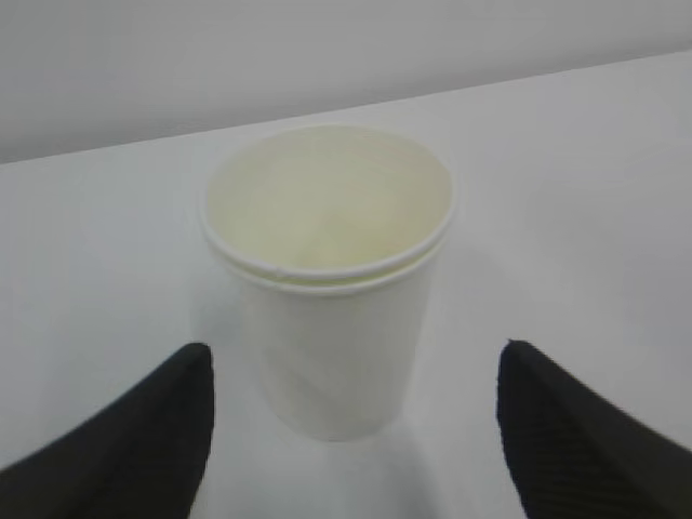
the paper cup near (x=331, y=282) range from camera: 12 cm
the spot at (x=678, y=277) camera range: 23 cm
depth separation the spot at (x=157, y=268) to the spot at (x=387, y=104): 13 cm
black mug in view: no
